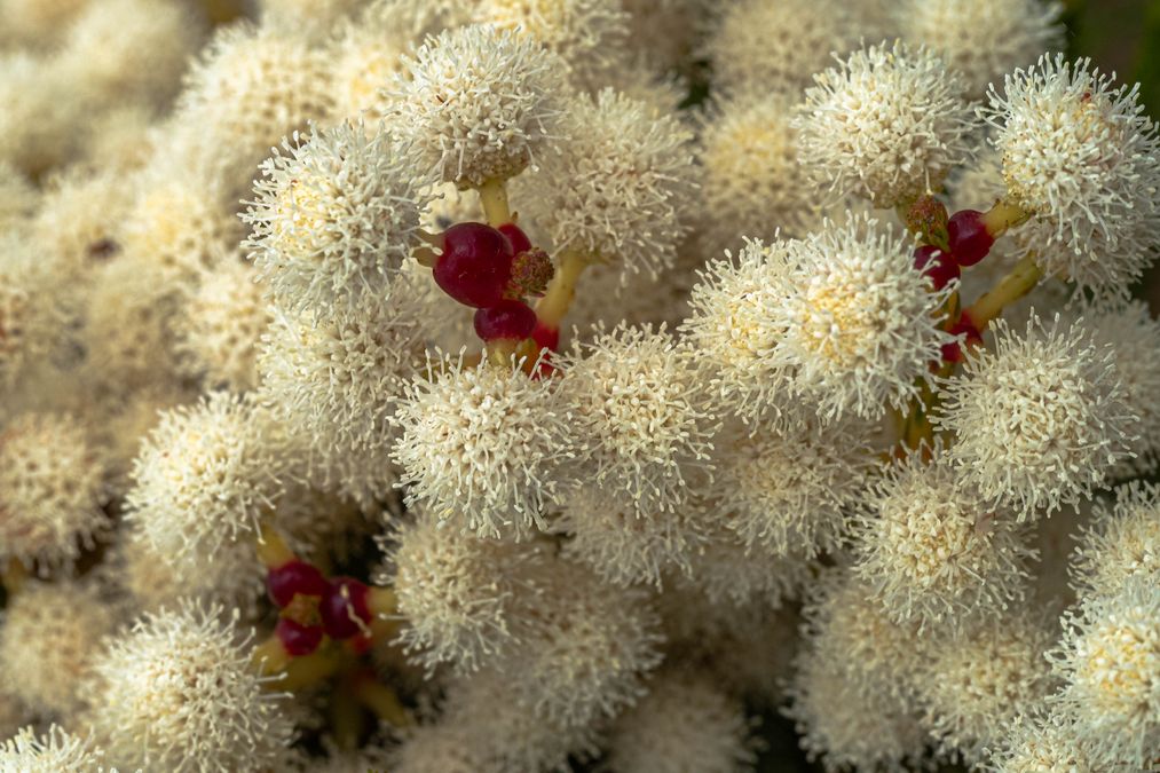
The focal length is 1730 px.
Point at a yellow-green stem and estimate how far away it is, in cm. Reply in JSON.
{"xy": [561, 289], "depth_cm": 12.1}
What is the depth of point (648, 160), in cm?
12.1
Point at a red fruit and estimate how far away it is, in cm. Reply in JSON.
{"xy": [474, 263], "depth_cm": 11.1}
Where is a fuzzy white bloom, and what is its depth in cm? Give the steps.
Pixel: (1044, 411)
Edge pixels: (993, 499), (1083, 330)
Size in the image = √((1083 - 993)² + (499 - 330)²) = 191 px
Actual size ≈ 1.2 cm
Depth = focal length × actual size / size in the image = 1730 × 1.2 / 191 = 10.9 cm
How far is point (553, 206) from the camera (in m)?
0.119
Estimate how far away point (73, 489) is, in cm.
14.2
